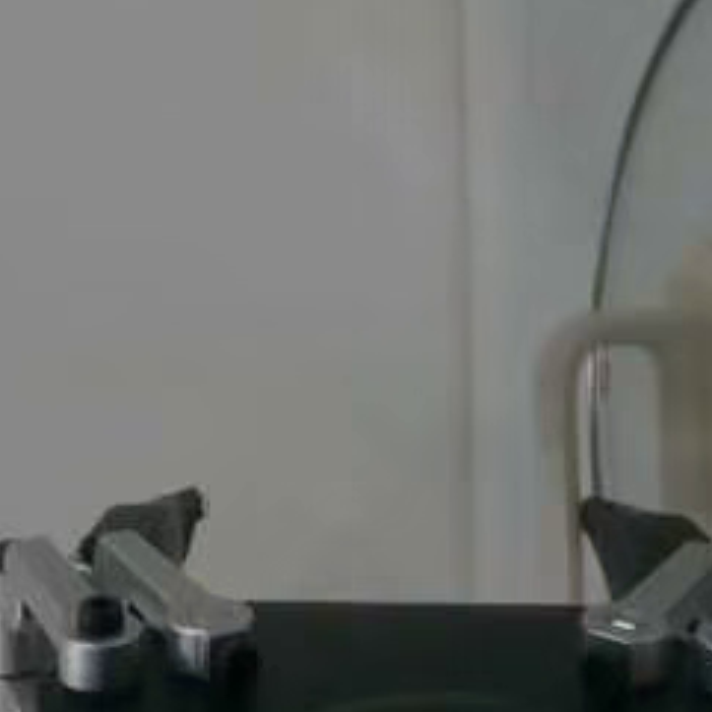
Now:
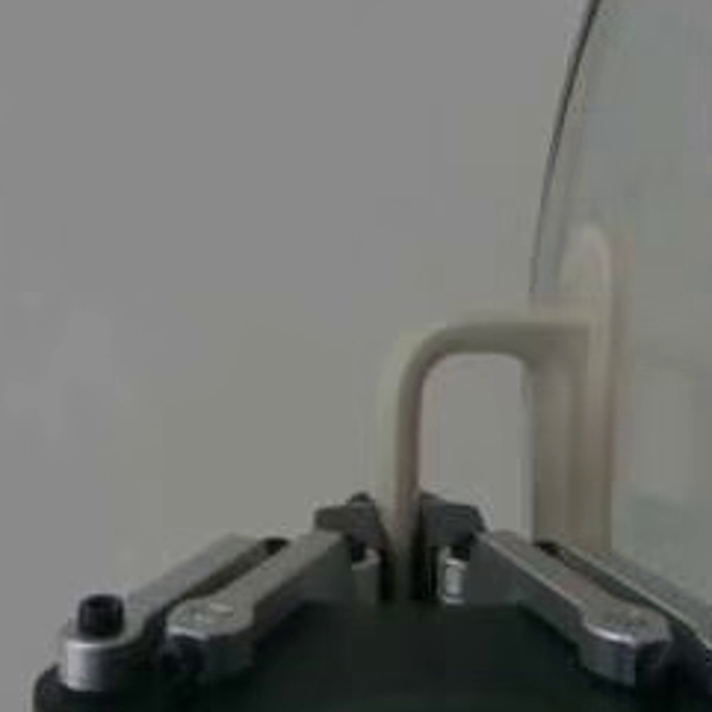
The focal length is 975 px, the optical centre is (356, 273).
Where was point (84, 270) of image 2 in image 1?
out of view
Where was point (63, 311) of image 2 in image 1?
out of view
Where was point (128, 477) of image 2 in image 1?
out of view
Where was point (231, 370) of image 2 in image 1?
out of view
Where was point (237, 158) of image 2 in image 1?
out of view
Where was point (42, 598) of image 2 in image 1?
out of view
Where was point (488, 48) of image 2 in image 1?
out of view
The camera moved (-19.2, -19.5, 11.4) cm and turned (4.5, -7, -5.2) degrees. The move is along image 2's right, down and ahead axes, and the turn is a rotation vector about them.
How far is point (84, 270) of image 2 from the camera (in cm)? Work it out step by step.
Match in image 1: out of view, so can't triangulate
Depth ≈ 53.8 cm
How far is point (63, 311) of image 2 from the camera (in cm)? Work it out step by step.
Match in image 1: out of view, so can't triangulate
Depth ≈ 53.9 cm
